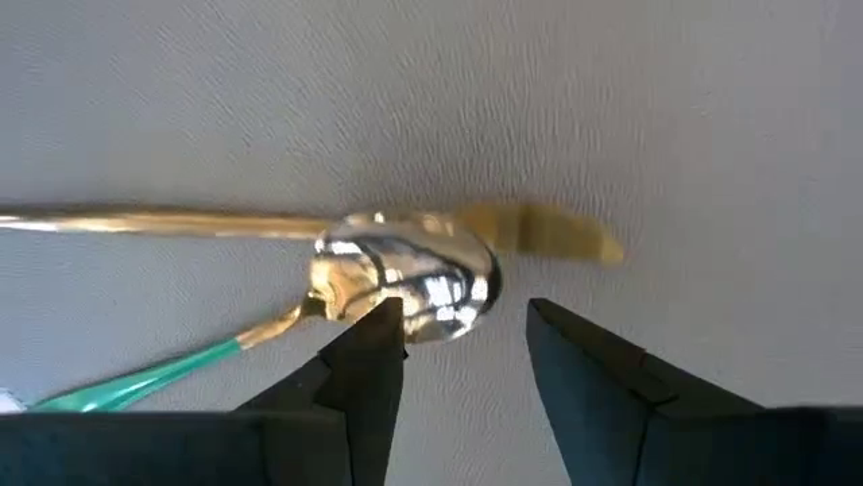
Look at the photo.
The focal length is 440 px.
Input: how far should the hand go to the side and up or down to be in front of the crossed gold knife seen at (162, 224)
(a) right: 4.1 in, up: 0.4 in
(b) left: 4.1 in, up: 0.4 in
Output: b
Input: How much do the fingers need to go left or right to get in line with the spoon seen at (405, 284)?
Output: left: 0.7 in
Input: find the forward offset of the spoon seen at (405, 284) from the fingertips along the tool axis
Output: 0.9 in
